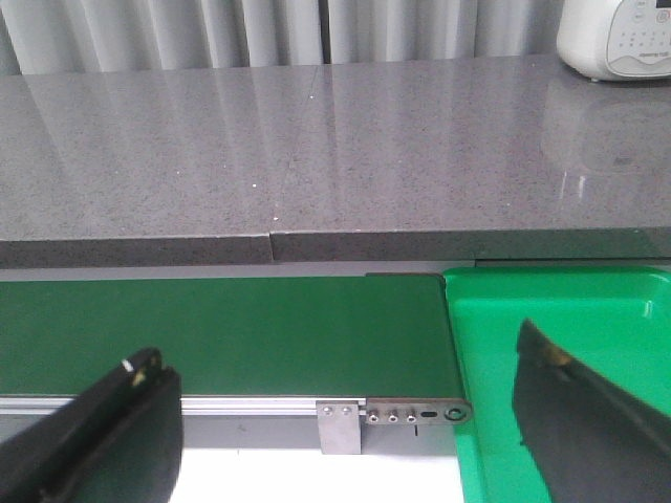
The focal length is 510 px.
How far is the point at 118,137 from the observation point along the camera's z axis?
2.622ft

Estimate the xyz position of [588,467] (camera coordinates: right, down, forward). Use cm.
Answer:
(4.2, 3.7, 8.5)

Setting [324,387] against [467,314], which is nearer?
[324,387]

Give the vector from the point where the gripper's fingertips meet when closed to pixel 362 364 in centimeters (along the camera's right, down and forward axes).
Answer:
(2.2, 7.2, 31.4)

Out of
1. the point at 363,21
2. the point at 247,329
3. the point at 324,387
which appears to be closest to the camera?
the point at 324,387

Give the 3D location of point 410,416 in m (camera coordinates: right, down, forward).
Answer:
(0.060, 0.136, 0.397)

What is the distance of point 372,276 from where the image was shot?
1.705ft

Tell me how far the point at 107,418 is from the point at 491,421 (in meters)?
0.43

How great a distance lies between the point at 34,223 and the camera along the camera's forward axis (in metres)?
0.60

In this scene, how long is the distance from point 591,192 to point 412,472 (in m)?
0.37

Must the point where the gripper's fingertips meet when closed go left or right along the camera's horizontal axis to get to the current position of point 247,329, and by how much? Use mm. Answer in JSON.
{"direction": "left", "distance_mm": 80}

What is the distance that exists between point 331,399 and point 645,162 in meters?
0.50

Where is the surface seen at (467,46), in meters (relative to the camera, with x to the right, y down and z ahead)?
(0.270, -0.385, 1.039)

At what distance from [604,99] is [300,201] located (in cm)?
53.6

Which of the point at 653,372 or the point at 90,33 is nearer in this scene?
the point at 653,372

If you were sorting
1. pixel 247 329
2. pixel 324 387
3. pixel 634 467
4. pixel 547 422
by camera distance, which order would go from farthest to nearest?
1. pixel 247 329
2. pixel 324 387
3. pixel 547 422
4. pixel 634 467

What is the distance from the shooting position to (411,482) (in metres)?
0.42

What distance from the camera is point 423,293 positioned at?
0.49 m

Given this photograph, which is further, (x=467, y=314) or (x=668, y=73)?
(x=668, y=73)

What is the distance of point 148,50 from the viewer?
1127 millimetres

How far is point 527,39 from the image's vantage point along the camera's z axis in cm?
102.0

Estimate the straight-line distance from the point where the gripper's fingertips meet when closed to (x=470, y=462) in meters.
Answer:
0.33

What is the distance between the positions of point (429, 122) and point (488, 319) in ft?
1.13

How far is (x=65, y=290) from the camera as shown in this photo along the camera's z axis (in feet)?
1.73

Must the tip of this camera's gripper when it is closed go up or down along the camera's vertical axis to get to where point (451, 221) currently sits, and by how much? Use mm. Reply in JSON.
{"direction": "up", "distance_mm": 51}

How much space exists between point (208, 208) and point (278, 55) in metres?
0.62

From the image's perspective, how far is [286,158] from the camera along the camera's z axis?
705 millimetres
